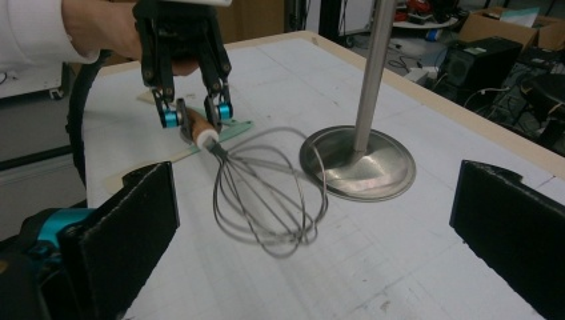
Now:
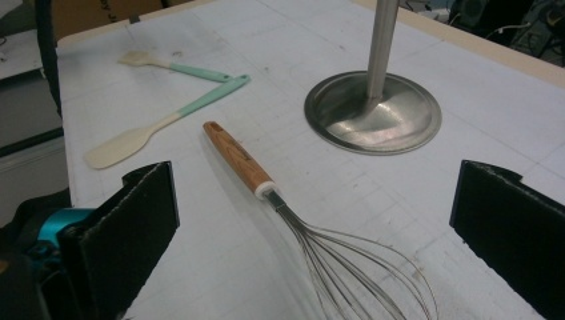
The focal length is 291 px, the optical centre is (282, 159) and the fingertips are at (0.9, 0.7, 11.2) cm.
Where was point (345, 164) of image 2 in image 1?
[331, 207]
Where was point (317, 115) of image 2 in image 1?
[310, 162]
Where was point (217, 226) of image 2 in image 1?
[218, 252]
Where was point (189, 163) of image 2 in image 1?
[196, 195]
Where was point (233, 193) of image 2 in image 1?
[234, 225]
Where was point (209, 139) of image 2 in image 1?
[214, 175]
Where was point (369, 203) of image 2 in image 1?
[349, 242]
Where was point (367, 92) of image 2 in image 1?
[353, 145]
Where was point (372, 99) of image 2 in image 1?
[357, 152]
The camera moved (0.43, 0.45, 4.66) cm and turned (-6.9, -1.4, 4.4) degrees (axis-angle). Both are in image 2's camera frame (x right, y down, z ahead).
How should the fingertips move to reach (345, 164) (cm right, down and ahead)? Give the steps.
In image 1: (331, 207)
Lens distortion: small
With the camera's turn undone = (331, 207) rotated by (6.9, 1.4, -4.4) degrees = (340, 168)
Shift in x = 340 - 345 = -5 px, too small to triangulate
Estimated depth ≈ 27.1 cm
Right of the camera = (x - centre x) × depth / focal length = (345 - 282) × 27.1 / 291 = 5.9 cm
Down from the camera = (y - centre y) × depth / focal length = (164 - 159) × 27.1 / 291 = 0.5 cm
From the fingertips = (right, down, depth) - fingertips = (5.9, 0.5, 27.1) - (0.9, 0.7, 11.2) = (5.0, -0.2, 15.9) cm
Between the fingers? no
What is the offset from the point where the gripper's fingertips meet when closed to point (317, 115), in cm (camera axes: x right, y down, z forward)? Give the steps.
In image 1: (310, 162)
Lens distortion: small
With the camera's turn undone = (310, 162) rotated by (6.9, 1.4, -4.4) degrees = (316, 124)
Shift in y = 124 - 115 = 9 px, too small to triangulate
Estimated depth ≈ 31.7 cm
Right of the camera = (x - centre x) × depth / focal length = (317 - 282) × 31.7 / 291 = 3.8 cm
Down from the camera = (y - centre y) × depth / focal length = (115 - 159) × 31.7 / 291 = -4.8 cm
From the fingertips = (right, down, depth) - fingertips = (3.8, -4.8, 31.7) - (0.9, 0.7, 11.2) = (2.9, -5.5, 20.5) cm
Between the fingers? no
